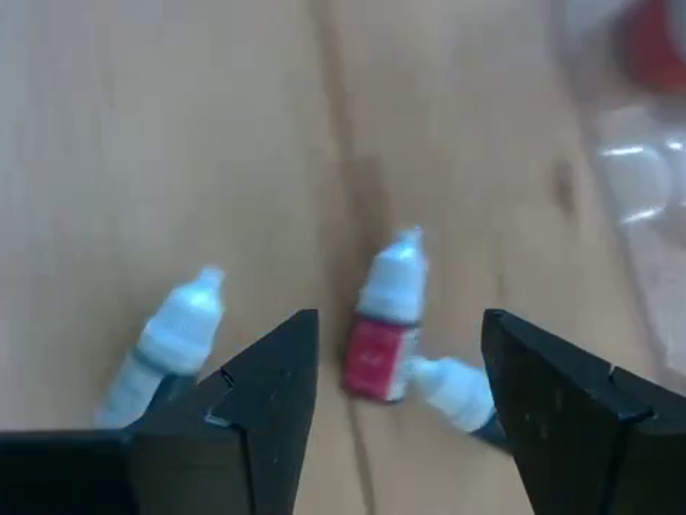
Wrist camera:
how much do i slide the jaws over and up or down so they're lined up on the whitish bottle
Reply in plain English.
Adjust 2 inches to the left and 0 inches down.
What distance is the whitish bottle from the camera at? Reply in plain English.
The whitish bottle sits about 5 inches away.
